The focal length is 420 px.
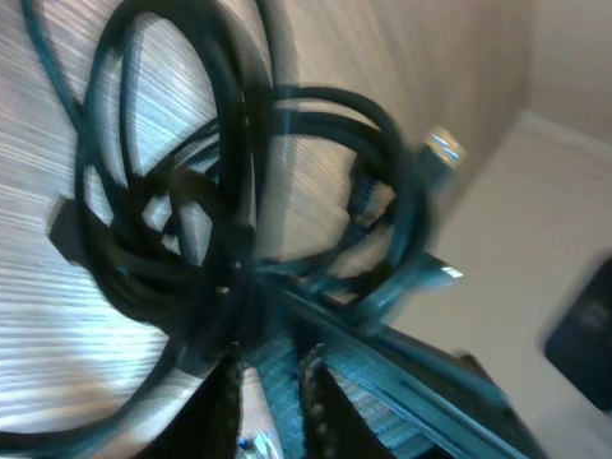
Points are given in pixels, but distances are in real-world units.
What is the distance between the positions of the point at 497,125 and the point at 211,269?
0.772 m

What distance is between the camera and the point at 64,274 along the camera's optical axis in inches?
9.69

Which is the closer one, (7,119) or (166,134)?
(7,119)

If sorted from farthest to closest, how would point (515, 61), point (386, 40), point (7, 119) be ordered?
point (515, 61) > point (386, 40) > point (7, 119)

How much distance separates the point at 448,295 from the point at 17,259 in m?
0.756

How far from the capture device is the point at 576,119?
30.13 inches

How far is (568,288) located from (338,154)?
0.569 m

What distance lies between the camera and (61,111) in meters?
0.195

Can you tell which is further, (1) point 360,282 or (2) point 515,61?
(2) point 515,61

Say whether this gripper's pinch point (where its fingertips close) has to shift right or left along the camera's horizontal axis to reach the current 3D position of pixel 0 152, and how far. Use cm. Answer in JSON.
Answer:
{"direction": "left", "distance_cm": 13.6}

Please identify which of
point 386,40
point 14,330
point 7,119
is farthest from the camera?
point 386,40

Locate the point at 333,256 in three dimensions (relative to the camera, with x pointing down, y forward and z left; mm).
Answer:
(8, 121, -8)

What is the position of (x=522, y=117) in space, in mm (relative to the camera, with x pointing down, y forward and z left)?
(-219, 838, -422)

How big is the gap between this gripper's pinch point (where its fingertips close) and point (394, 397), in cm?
3.1

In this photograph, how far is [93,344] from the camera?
0.975ft

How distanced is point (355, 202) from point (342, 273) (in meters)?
0.024

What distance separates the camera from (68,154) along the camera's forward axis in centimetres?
20.9

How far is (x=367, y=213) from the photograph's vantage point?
12.7 centimetres

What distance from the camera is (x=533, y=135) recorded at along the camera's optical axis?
83.9 cm

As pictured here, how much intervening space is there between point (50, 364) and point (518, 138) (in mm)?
873

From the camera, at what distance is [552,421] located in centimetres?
69.7

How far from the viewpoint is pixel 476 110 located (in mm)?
632

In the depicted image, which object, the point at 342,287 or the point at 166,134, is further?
the point at 166,134

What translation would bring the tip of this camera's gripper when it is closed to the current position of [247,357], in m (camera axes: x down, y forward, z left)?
(0.000, 0.015, 0.008)

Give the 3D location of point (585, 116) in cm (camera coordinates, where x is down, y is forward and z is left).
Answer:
(-19.5, 74.3, -48.2)

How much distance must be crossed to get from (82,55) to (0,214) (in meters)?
0.090

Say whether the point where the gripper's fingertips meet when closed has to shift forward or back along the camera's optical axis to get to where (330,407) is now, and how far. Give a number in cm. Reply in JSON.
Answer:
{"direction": "back", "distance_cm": 2.3}
